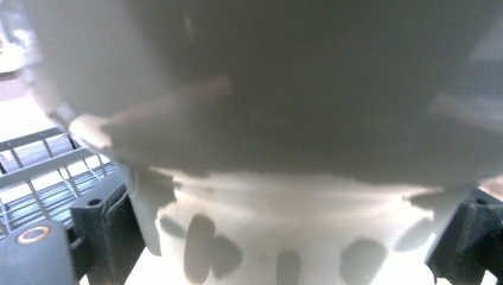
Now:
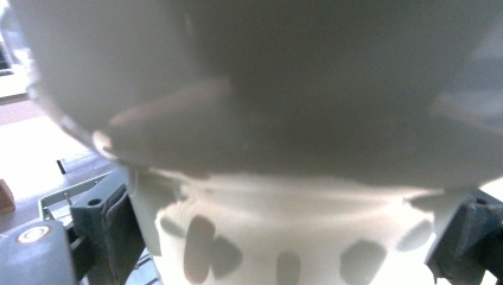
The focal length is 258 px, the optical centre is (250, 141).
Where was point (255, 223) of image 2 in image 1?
moved
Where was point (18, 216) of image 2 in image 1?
out of view
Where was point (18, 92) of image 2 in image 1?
out of view
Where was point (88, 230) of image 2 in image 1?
on the gripper
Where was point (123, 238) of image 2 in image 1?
on the gripper
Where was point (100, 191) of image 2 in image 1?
on the gripper
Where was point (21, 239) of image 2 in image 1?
on the gripper
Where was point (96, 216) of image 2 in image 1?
on the gripper
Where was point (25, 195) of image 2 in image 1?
out of view
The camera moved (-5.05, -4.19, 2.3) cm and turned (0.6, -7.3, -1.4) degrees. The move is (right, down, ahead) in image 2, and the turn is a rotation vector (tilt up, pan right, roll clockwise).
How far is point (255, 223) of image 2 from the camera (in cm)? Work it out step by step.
Match in image 1: it moved, so can't triangulate
Depth by eye ≈ 6.1 cm
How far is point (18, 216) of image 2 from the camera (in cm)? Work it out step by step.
Match in image 1: out of view, so can't triangulate
Depth by eye ≈ 143.1 cm
